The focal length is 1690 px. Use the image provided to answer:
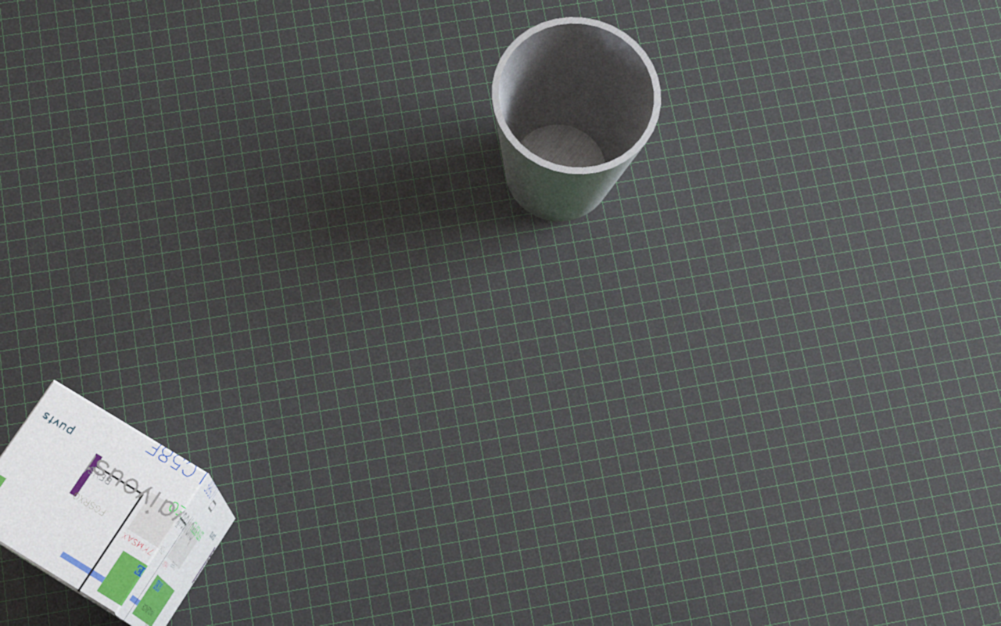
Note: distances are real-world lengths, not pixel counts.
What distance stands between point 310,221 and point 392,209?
0.137 ft

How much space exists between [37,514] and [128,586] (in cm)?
4.8

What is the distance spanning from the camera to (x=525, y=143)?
33.84 inches

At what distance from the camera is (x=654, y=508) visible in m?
0.81

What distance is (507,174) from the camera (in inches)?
32.56

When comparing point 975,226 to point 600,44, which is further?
point 975,226

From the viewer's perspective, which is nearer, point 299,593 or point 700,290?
point 299,593

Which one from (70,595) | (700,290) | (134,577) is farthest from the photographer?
(700,290)

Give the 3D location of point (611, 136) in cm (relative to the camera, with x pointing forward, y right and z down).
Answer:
(84.1, 5.5, -8.8)

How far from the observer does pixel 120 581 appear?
0.68m

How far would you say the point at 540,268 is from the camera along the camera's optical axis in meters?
0.84

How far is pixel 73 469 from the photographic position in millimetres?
690

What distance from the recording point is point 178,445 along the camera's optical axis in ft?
2.66

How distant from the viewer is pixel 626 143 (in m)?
0.82

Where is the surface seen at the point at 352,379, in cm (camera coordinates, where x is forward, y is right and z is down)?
(82.4, -7.2, 3.2)

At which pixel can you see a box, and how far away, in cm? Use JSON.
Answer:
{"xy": [107, 509], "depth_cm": 68.6}

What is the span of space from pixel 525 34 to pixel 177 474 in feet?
0.84

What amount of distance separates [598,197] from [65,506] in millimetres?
296
